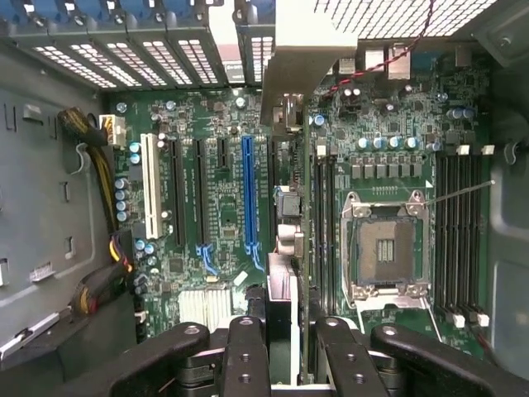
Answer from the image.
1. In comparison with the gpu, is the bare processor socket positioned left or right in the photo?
right
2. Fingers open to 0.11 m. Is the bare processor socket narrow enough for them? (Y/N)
Y
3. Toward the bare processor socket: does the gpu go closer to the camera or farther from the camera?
farther
